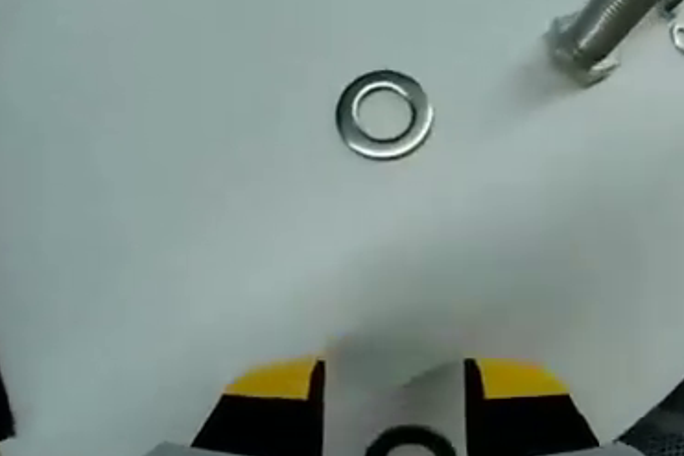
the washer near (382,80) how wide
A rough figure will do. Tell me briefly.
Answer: Somewhere near 37 millimeters.
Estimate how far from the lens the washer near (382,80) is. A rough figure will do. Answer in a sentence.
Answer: That's 152 millimeters.
